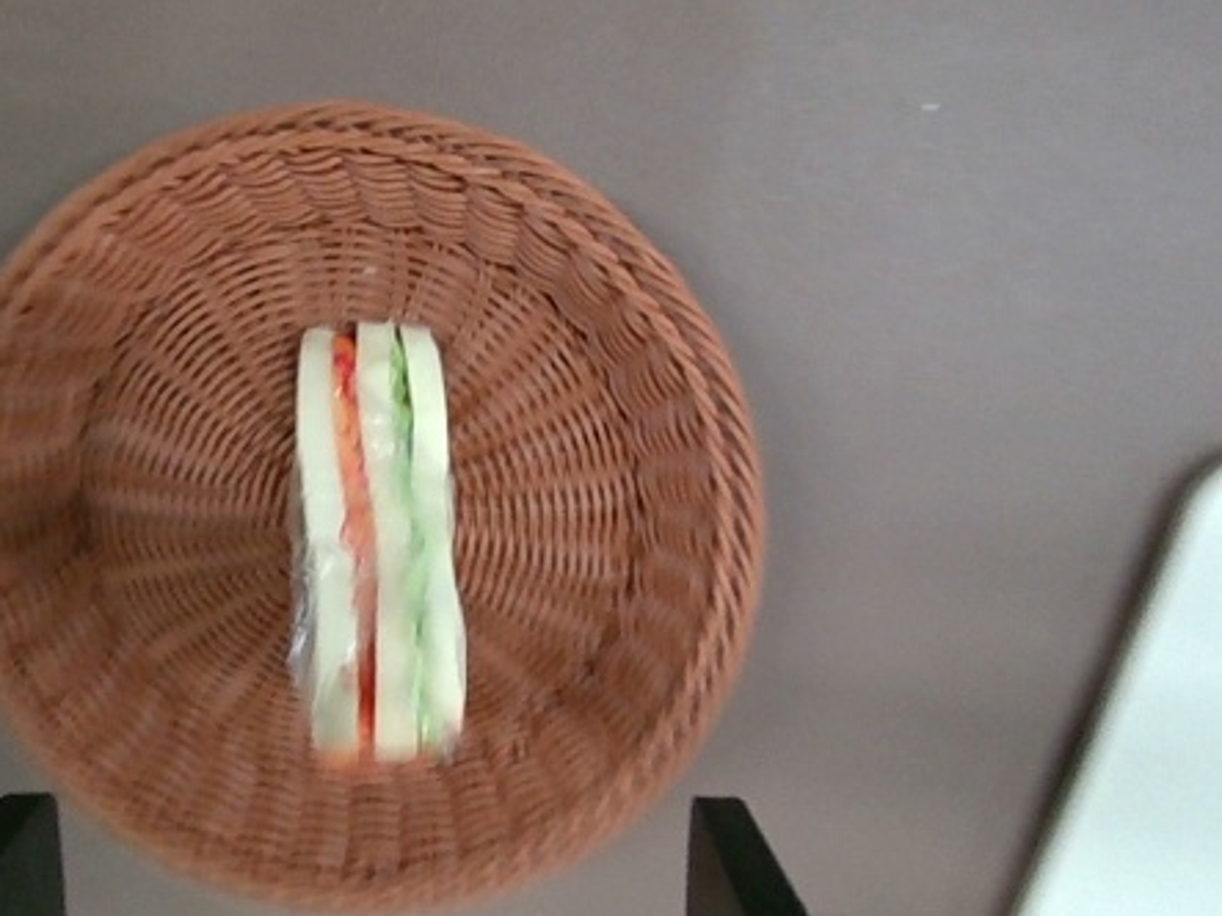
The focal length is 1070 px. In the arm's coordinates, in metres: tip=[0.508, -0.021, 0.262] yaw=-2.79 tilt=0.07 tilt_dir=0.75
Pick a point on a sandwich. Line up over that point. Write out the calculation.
Sandwich: at (376, 544)
Spot straight below the gripper: (455, 526)
Error right in the image ≈ -0.023 m
Error up in the image ≈ -0.002 m
Image right, in the arm's axes = (cos(yaw), sin(yaw)) = (cos(-2.79), sin(-2.79)) = (-0.939, -0.344)
Image up, in the arm's axes = (-sin(yaw), cos(yaw)) = (0.344, -0.939)
Move = error right × image right + error up × image up = -0.023 × (-0.939, -0.344) + (-0.002) × (0.344, -0.939) = (0.021, 0.010) m
Target = tip + move = (0.508, -0.021) + (0.021, 0.010) = (0.529, -0.011) m
Length of the move = √(0.021² + 0.010²) = 0.023 m
Lined up to begin with (within 0.02 m)? 0.023 ≥ 0.02, so no
